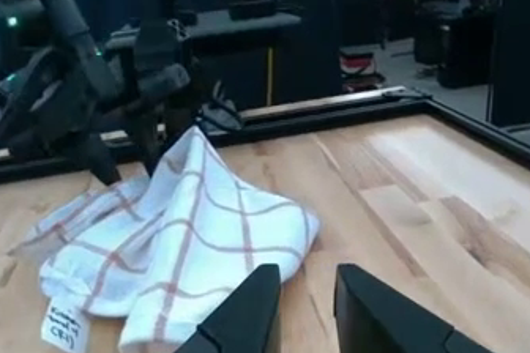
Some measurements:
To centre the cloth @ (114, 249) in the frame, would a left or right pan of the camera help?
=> Left
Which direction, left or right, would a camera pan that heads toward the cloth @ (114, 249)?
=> Left
